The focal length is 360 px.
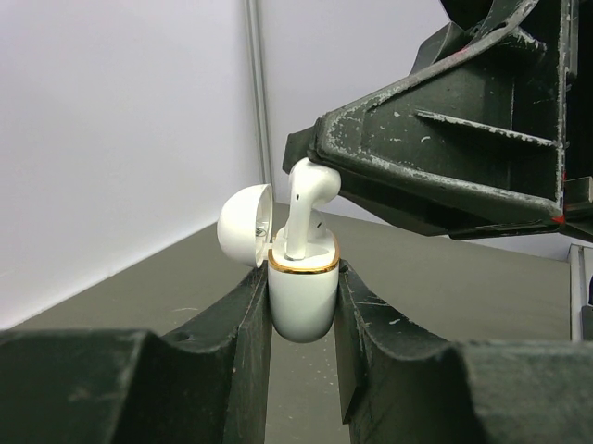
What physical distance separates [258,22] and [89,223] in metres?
0.607

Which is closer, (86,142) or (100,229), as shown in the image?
(86,142)

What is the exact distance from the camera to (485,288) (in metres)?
0.585

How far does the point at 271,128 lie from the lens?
0.973 metres

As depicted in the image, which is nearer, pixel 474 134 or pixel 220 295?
pixel 474 134

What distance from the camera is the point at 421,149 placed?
111 mm

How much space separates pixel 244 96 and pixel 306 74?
168 millimetres

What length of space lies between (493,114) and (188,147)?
755 millimetres

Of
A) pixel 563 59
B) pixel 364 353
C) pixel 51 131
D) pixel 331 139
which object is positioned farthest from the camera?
pixel 51 131

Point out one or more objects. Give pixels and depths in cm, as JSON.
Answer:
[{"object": "earbud", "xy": [304, 208], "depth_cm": 10.5}, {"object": "white charging case", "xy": [302, 301], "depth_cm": 10.6}]

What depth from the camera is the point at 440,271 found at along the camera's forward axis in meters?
0.634

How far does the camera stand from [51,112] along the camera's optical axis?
0.563m

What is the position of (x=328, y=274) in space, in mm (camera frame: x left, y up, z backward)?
(-8, -15, -107)

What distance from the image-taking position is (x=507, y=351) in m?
0.034

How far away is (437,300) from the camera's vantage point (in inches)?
22.17

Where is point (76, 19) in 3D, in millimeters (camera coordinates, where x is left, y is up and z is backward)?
(355, 321, -565)

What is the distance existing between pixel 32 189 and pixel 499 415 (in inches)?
27.32

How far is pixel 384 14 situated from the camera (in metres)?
0.714
